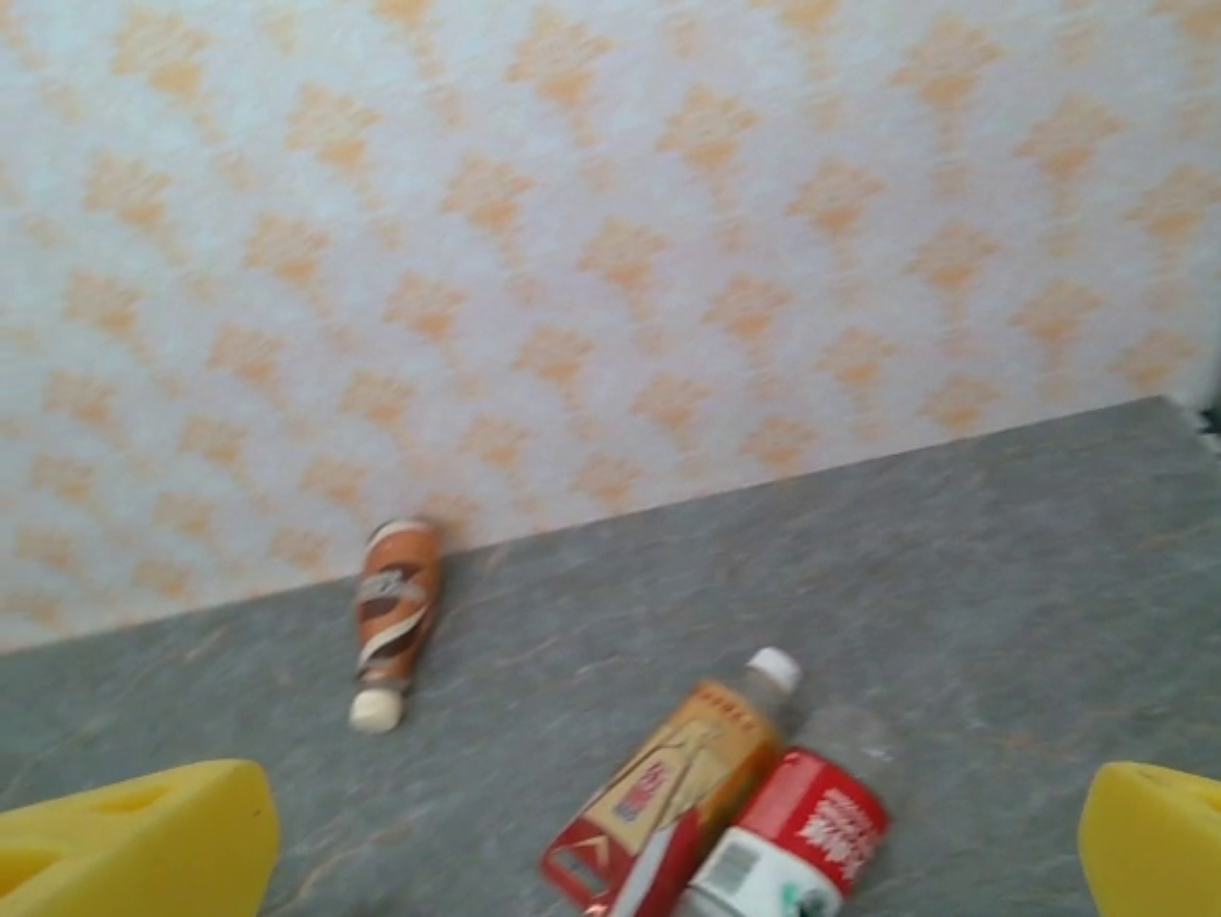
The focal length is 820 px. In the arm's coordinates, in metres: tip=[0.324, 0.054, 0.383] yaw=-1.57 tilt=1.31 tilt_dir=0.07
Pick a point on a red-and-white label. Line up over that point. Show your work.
Red-and-white label: pixel (776, 880)
Going straight down, the gripper lands: below the picture
Offset right in the picture ≈ -0.037 m
Offset up in the picture ≈ 0.120 m
Picture right, in the arm's axes = (cos(yaw), sin(yaw)) = (cos(-1.57), sin(-1.57)) = (0.001, -1.000)
Picture up, in the arm's axes = (-sin(yaw), cos(yaw)) = (1.000, 0.001)
Move = offset right * picture right + offset up * picture up = -0.037 * (0.001, -1.000) + 0.120 * (1.000, 0.001) = (0.120, 0.037) m
Goal = tip + move = (0.324, 0.054) + (0.120, 0.037) = (0.444, 0.091) m
Length of the move = sqrt(0.120^2 + 0.037^2) = 0.126 m
Lined up before the move (within 0.02 m)? 0.126 >= 0.02, so no
